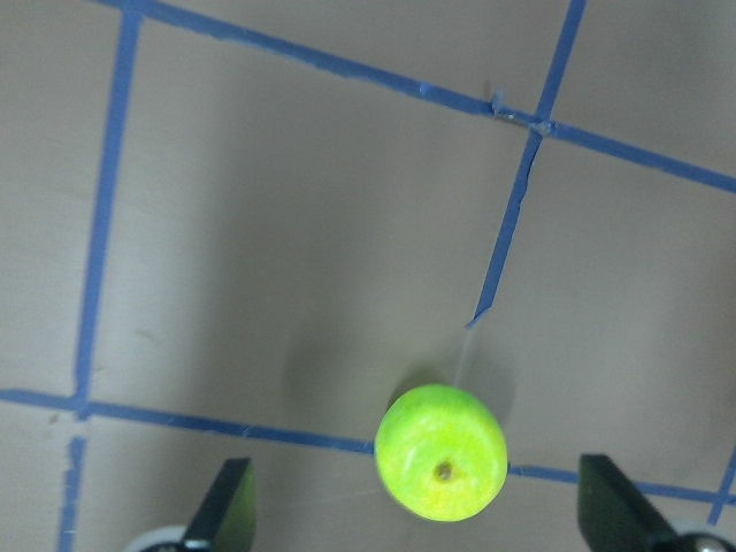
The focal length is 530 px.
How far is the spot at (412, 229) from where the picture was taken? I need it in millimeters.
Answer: 360 mm.
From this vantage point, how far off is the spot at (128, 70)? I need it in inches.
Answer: 12.4 in.
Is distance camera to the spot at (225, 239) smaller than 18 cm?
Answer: No.
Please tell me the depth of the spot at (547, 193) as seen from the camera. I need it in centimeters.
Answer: 36.8 cm.
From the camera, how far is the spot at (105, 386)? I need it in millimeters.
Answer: 354 mm.
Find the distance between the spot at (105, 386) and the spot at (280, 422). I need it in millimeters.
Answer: 118 mm.
